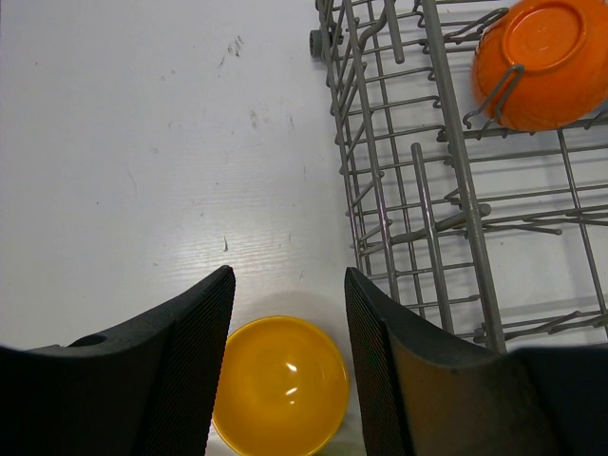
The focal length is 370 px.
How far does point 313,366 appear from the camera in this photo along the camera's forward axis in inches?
12.88

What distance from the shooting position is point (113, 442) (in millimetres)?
64

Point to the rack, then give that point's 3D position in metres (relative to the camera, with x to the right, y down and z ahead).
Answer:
(455, 153), at (0.057, -0.029, 0.139)

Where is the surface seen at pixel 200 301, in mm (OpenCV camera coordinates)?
(-28, 20, 104)

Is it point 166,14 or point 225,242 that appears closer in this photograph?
point 225,242

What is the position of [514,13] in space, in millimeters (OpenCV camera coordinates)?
(170, -173, 294)

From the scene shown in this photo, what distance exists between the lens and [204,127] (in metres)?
0.38

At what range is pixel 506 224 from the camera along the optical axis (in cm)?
37.4

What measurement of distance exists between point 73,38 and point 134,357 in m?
0.44

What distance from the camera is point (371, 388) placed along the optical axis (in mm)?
94

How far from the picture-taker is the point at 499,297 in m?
0.36

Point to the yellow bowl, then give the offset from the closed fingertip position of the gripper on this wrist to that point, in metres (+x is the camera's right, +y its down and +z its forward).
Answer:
(278, 385), offset (-0.015, 0.119, 0.179)

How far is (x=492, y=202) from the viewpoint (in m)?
0.37

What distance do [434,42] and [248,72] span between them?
28.4 cm

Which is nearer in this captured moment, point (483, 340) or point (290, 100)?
point (483, 340)

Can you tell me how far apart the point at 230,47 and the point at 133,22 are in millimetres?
107

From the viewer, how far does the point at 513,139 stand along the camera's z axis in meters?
0.38

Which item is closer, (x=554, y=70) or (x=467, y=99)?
(x=554, y=70)

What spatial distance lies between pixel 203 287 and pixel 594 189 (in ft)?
1.36
